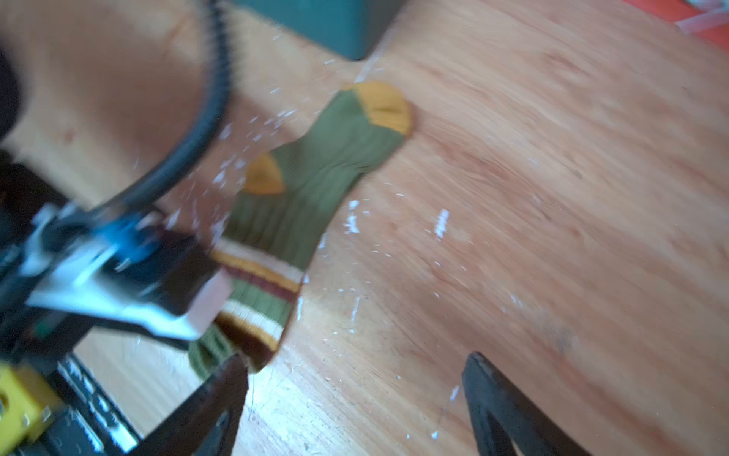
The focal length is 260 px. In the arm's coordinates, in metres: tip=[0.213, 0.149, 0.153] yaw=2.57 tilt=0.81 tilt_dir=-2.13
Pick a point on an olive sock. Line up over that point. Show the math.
Olive sock: pixel (315, 169)
Where the gripper would land: (354, 338)
Offset right in the image ≈ -0.040 m
Offset up in the image ≈ 0.150 m
Image right, in the arm's axes = (cos(yaw), sin(yaw)) = (cos(2.57), sin(2.57)) = (-0.841, 0.541)
Image up, in the arm's axes = (-sin(yaw), cos(yaw)) = (-0.541, -0.841)
Move = offset right * image right + offset up * image up = -0.040 * (-0.841, 0.541) + 0.150 * (-0.541, -0.841) = (-0.048, -0.148) m
Target = tip + move = (0.213, 0.149) + (-0.048, -0.148) = (0.165, 0.001) m
Distance to move = sqrt((-0.048)^2 + (-0.148)^2) = 0.156 m
Lined up to begin with (within 0.02 m)? 0.156 >= 0.02, so no
